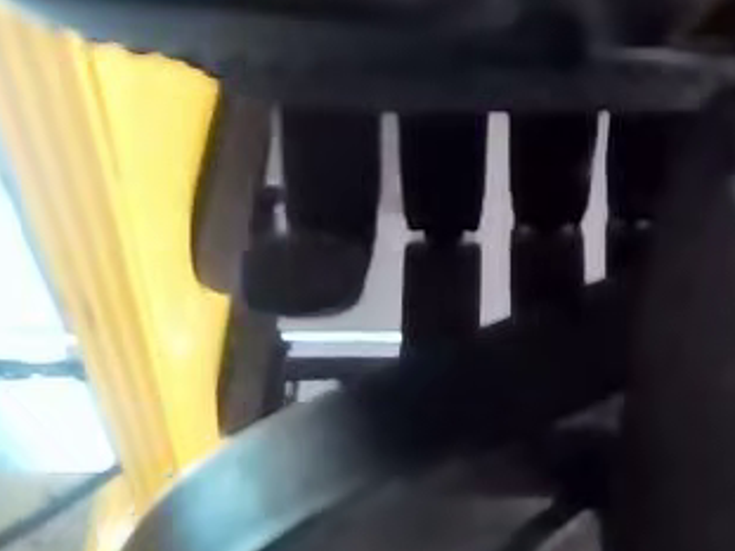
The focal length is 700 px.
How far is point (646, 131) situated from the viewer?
0.107 m

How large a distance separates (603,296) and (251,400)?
73.3 centimetres

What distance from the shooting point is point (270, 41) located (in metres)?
0.056

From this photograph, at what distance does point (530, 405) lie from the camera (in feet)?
0.260

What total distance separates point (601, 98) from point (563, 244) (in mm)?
68

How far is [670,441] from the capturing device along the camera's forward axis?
0.197 ft

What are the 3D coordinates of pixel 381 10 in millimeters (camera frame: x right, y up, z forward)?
(1, 18, 49)

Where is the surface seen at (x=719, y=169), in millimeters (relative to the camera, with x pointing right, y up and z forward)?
(27, 8, 50)

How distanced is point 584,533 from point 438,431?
0.020 meters

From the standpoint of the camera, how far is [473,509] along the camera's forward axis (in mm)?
78

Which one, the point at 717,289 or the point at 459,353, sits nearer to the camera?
the point at 717,289

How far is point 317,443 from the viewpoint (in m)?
0.089

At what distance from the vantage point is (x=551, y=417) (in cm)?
7.7

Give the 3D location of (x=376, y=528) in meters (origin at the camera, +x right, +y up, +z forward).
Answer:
(0.001, -0.028, 0.079)

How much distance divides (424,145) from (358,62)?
0.219 ft

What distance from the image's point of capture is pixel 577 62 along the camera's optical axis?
0.175 feet

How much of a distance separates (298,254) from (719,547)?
97mm

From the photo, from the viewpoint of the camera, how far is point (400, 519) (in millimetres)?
79

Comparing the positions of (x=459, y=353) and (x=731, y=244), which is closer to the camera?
(x=731, y=244)

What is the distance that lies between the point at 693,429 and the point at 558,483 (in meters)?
0.024
